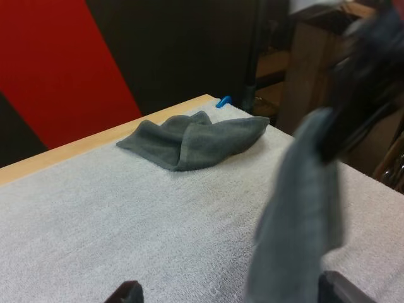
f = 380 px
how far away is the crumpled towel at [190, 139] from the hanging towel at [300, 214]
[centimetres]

40.3

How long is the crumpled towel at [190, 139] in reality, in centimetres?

25.5

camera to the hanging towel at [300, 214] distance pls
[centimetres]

29.9

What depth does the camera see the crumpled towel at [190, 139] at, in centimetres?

67.9

